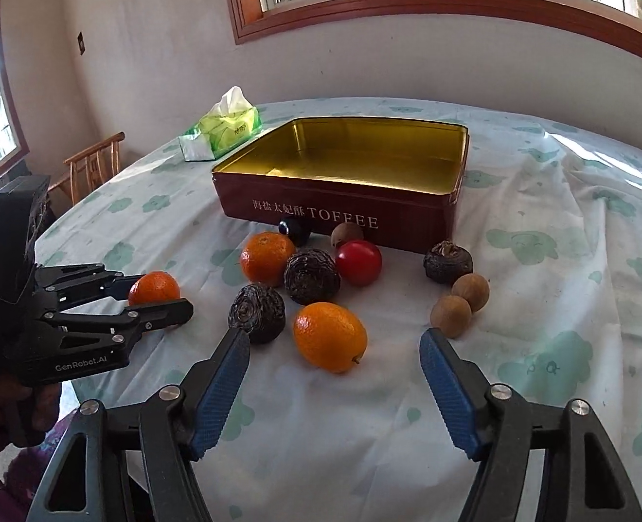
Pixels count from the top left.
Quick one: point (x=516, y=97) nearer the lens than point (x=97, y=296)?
nope
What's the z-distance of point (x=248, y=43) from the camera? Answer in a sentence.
It's roughly 805 millimeters from the lens.
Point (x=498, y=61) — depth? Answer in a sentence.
The depth is 488 millimeters.
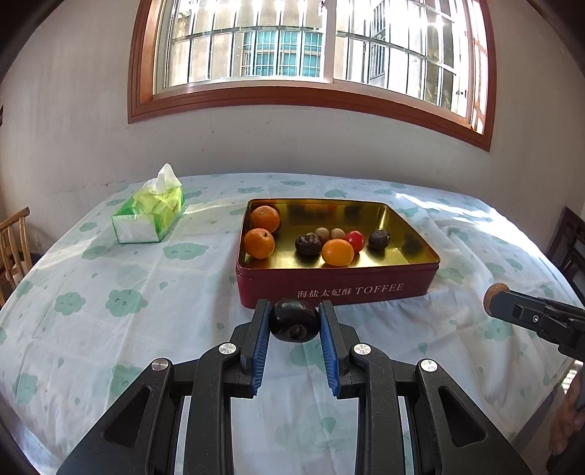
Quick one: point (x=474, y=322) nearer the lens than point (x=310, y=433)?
nope
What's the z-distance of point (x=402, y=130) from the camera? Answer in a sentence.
It's roughly 669 millimeters from the lens.
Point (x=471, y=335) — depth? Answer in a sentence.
The depth is 188 millimeters.
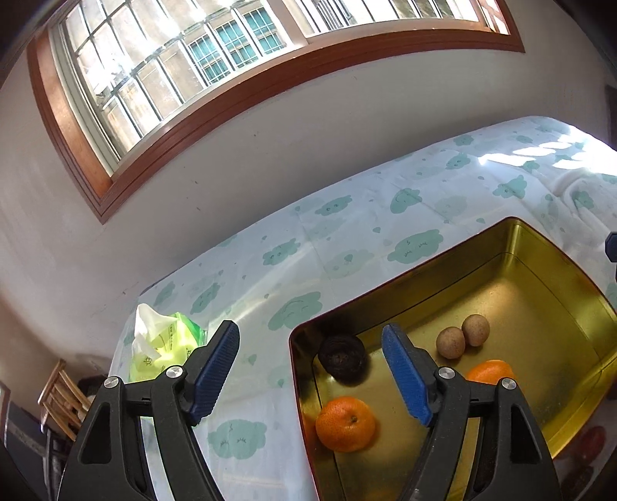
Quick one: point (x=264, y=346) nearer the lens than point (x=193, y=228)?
yep
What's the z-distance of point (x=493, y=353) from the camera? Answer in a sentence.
It's roughly 136 millimeters from the lens.
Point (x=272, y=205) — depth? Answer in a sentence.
The depth is 594 millimeters.
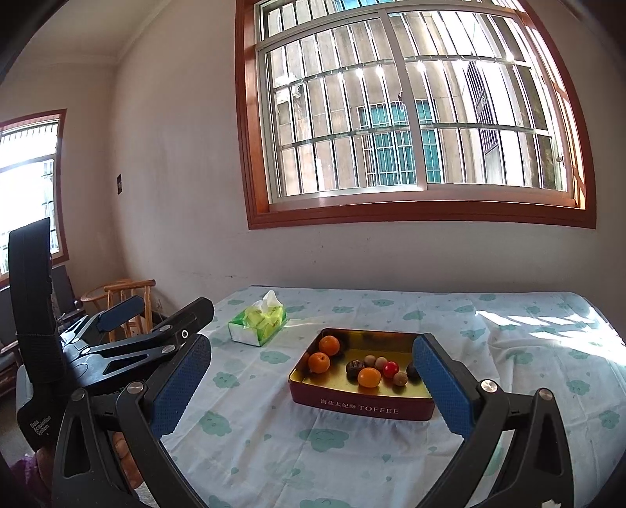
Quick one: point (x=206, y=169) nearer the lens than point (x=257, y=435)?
nope
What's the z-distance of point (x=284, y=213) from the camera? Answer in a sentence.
It's roughly 995 millimeters from the lens.
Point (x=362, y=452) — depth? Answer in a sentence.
The depth is 247 millimeters.
